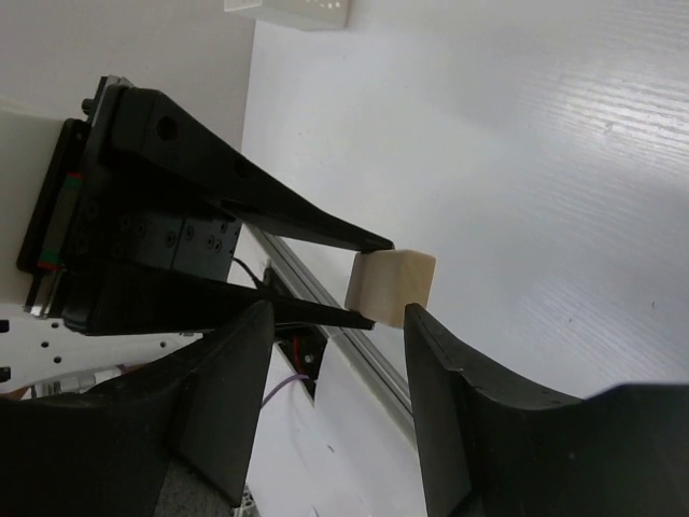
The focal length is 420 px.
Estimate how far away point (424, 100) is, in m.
0.379
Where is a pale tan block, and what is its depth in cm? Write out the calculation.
Pixel: (389, 280)
Opposite edges: (382, 322), (397, 250)
Size in pixels = √((397 - 382)² + (322 - 250)²) = 74 px
Actual size ≈ 2.8 cm
Depth = focal length × actual size / size in pixels = 420 × 2.8 / 74 = 15.9 cm
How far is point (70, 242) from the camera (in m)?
0.123
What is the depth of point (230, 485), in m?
0.100
